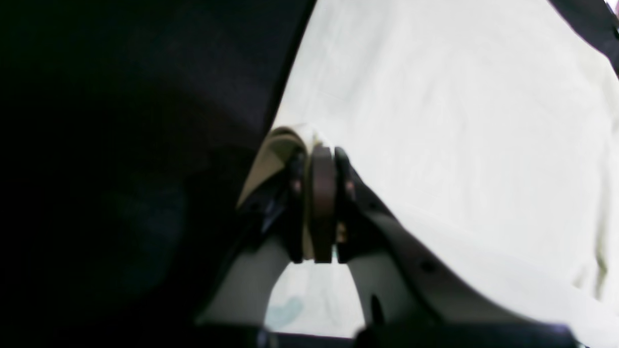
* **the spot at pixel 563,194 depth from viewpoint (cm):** 27.1
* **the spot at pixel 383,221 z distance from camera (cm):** 7.9
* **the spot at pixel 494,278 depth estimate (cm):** 23.3
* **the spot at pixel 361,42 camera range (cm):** 18.9
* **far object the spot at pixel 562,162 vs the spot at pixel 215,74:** spot at pixel 562,162
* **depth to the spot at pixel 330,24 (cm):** 18.0
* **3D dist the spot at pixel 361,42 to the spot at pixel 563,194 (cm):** 26.5
